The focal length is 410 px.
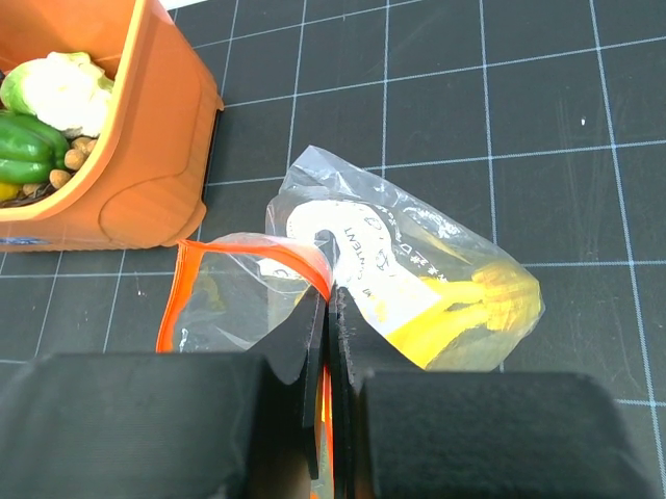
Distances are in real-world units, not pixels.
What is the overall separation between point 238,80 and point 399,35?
205 mm

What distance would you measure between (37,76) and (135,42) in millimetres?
181

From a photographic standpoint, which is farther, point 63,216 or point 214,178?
point 214,178

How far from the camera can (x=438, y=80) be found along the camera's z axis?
1.416 ft

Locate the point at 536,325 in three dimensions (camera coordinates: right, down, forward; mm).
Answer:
(168, 64, 337)

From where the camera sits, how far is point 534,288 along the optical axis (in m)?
0.339

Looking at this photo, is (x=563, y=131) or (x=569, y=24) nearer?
(x=563, y=131)

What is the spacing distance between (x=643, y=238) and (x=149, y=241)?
46.3cm

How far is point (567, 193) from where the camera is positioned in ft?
1.182

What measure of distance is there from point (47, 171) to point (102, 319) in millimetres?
175

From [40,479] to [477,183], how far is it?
15.70 inches

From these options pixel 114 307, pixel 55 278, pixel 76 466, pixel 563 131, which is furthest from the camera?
pixel 55 278

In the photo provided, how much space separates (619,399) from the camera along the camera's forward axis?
0.307 m

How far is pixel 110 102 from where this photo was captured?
0.320m

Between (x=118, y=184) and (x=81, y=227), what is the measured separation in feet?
0.199

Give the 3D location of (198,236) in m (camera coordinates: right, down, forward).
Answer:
(-0.156, -0.014, 0.465)

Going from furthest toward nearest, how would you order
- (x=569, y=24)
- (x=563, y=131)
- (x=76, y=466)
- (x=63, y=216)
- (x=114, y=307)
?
(x=114, y=307) > (x=569, y=24) > (x=563, y=131) > (x=63, y=216) > (x=76, y=466)

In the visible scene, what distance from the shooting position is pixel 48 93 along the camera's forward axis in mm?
436

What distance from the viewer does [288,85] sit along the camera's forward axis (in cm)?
49.0

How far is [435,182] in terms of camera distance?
1.312 ft

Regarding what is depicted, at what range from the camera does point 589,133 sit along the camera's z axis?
1.212ft

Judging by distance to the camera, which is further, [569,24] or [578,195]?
[569,24]

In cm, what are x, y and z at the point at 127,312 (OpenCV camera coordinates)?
(-23.7, 7.3, 46.4)
